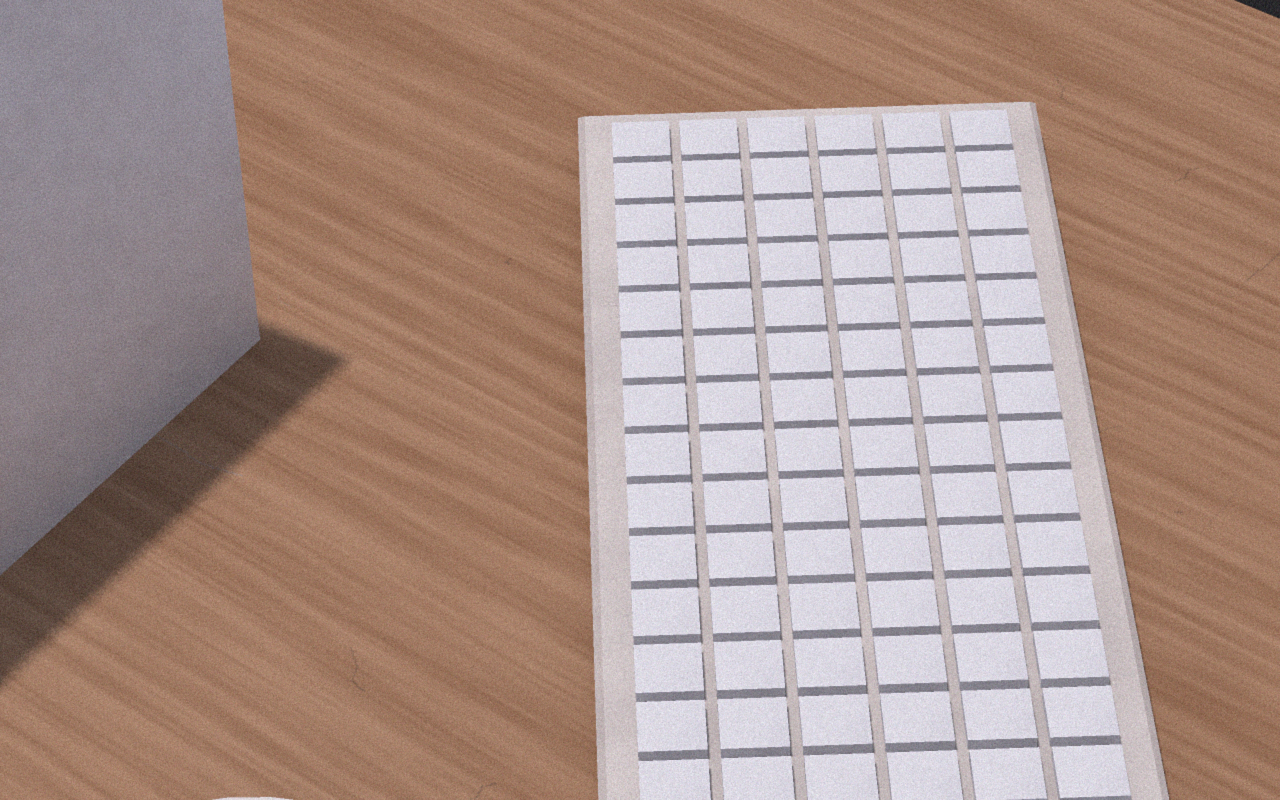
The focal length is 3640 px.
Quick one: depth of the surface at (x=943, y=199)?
The estimated depth of the surface at (x=943, y=199) from the camera is 993mm.
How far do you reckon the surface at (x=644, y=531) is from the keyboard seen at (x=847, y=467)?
The distance separating the surface at (x=644, y=531) and the keyboard seen at (x=847, y=467) is roughly 57mm.
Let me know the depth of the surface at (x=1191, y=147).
The distance from the camera to the surface at (x=1191, y=147) is 1037mm.
